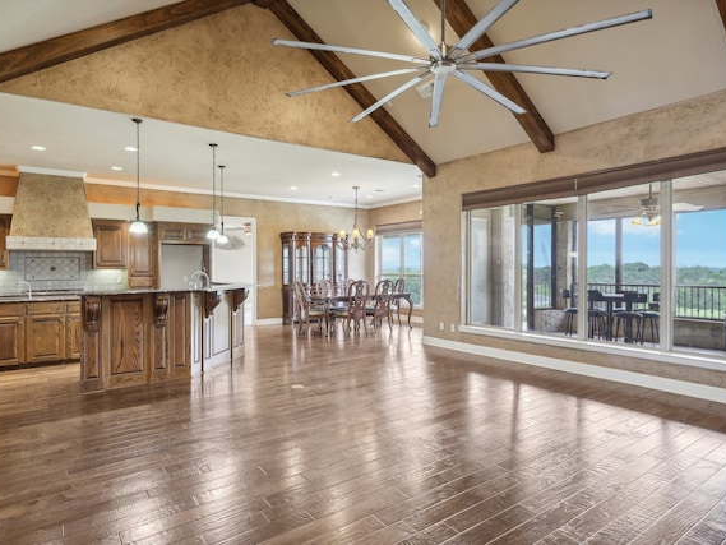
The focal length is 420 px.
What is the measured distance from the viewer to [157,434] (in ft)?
11.0

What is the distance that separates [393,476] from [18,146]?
6.58 metres

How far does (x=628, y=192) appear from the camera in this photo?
17.0 ft

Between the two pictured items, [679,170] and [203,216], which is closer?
[679,170]

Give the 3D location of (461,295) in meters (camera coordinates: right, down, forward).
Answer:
(1.61, 0.38, 6.94)

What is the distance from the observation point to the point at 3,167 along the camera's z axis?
7029 mm

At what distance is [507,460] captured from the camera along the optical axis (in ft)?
9.66

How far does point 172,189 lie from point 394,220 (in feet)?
17.7

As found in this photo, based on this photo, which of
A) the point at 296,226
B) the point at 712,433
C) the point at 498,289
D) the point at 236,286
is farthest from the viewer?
the point at 296,226

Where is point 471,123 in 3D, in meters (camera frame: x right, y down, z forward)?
(1.53, -2.12, 5.99)

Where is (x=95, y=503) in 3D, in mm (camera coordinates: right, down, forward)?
(-1520, 1308, 2339)

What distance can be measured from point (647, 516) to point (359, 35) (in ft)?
18.6

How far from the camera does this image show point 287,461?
9.45 ft

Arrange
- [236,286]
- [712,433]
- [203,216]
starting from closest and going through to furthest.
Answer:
1. [712,433]
2. [236,286]
3. [203,216]

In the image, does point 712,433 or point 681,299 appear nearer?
point 712,433

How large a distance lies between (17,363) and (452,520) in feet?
19.8

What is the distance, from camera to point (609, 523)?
2223mm

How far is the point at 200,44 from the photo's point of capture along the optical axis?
5.00 metres

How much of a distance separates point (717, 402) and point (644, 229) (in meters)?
2.03

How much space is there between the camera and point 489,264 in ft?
23.0

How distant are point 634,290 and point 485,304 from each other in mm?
2137

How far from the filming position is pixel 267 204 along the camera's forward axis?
10.2 metres

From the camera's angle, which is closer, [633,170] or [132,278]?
[633,170]
